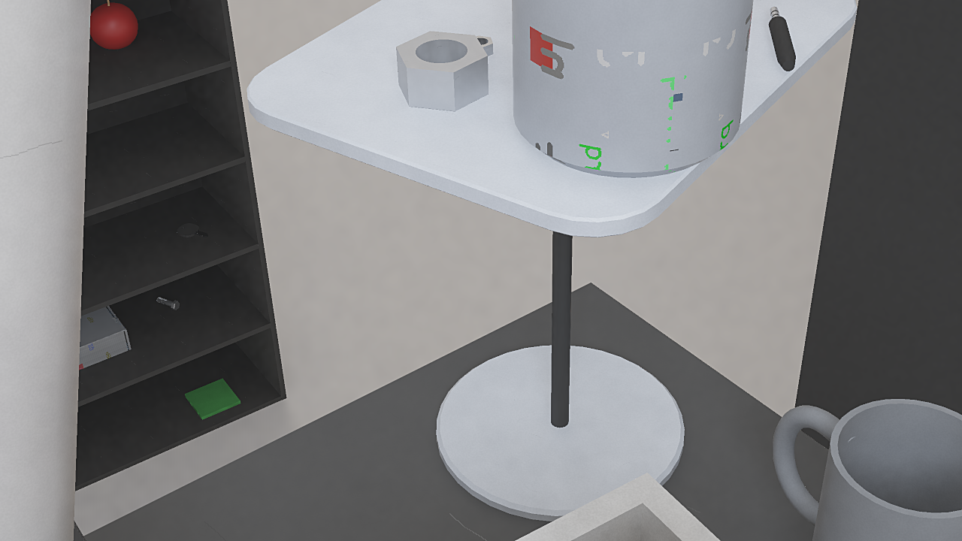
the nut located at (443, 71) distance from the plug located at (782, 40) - 14.1 centimetres
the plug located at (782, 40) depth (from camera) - 53.2 centimetres
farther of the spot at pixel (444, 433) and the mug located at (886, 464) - the spot at pixel (444, 433)
